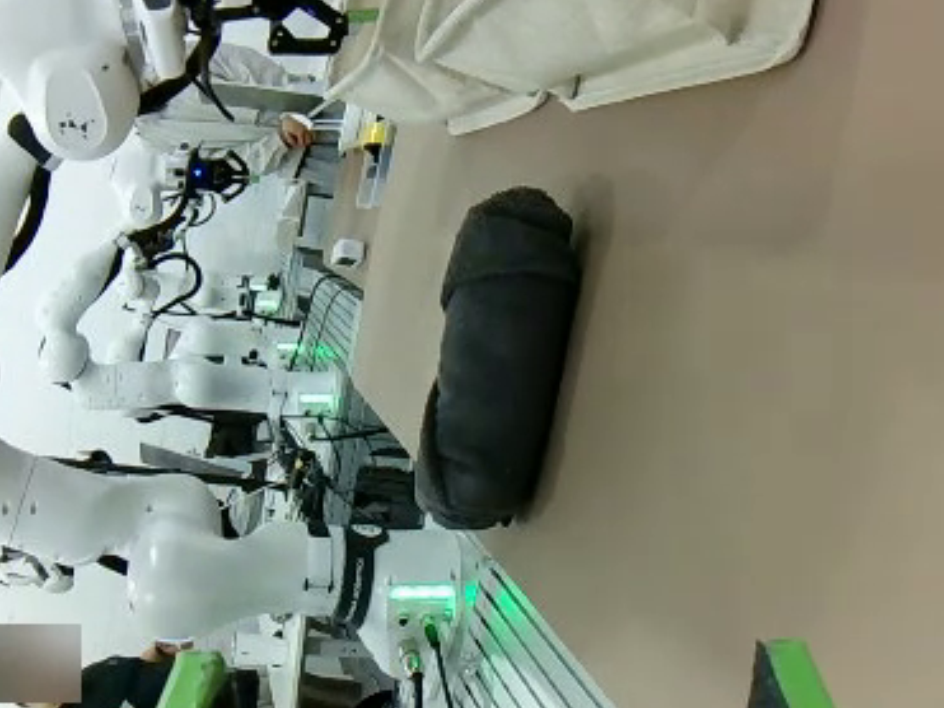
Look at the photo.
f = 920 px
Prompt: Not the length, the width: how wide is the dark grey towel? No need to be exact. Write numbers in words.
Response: seventy-five millimetres

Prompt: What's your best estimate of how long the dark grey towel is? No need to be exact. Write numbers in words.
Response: two hundred thirteen millimetres

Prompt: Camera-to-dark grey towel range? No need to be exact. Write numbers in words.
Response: five hundred forty-five millimetres

